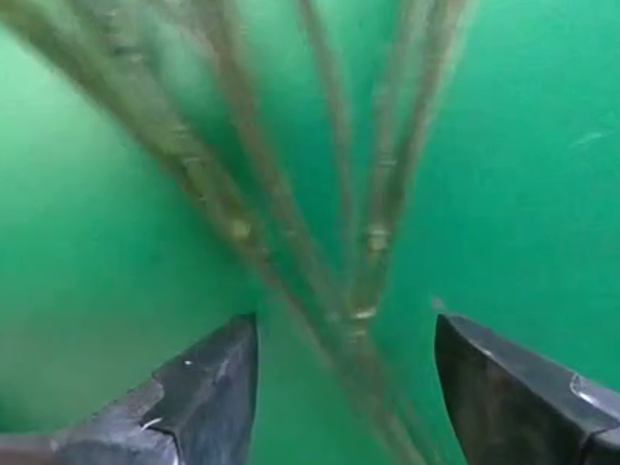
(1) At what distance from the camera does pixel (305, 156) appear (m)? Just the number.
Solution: 0.106
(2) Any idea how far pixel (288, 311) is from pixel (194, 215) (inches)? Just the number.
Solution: 1.2
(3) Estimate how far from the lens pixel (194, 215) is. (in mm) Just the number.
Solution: 106
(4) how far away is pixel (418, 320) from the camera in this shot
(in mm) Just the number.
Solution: 123
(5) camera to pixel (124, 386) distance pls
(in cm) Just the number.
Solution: 11.6
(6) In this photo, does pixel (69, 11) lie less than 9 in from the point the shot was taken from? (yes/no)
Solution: yes
